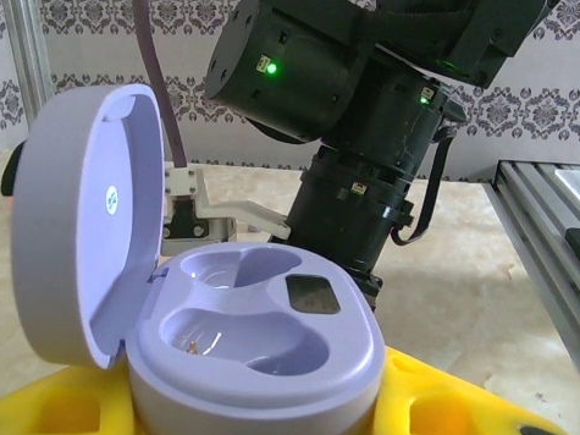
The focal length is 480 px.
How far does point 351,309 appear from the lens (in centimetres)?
8.1

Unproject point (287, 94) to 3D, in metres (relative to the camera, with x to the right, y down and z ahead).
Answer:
(-0.001, -0.057, 0.223)

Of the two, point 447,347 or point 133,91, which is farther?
point 447,347

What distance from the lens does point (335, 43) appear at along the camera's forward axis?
230 mm

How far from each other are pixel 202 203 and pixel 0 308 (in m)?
0.240

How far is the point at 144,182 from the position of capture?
0.102 metres

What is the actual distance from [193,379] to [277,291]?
1.05 inches

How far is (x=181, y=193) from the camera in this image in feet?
0.843

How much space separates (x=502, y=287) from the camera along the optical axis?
0.431 meters

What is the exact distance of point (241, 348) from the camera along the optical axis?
7.6cm

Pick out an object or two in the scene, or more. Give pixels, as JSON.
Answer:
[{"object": "charging case", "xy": [258, 359]}, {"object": "lid", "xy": [87, 231]}]

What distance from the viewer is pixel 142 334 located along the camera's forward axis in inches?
2.73

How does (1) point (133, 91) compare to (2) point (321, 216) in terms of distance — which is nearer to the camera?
(1) point (133, 91)

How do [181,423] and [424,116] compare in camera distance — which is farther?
[424,116]

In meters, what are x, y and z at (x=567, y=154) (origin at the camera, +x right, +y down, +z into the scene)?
(0.382, -0.088, 0.690)

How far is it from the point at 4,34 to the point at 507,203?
763mm

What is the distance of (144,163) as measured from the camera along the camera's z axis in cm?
10.0
